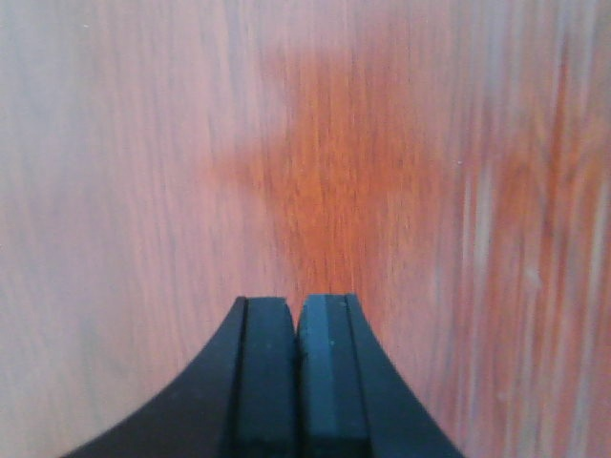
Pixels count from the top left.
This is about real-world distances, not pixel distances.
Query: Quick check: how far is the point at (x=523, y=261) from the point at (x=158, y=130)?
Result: 170 mm.
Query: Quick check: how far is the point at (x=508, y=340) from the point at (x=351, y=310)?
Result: 151 mm.
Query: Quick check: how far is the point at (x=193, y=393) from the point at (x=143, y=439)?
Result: 12 mm.
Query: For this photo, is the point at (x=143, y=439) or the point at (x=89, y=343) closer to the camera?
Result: The point at (x=143, y=439).
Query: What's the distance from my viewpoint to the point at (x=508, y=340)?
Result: 219 mm.
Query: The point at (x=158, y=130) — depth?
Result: 206 mm.
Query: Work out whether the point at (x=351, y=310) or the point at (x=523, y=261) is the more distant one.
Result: The point at (x=523, y=261).
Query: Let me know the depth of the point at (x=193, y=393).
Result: 73 mm.
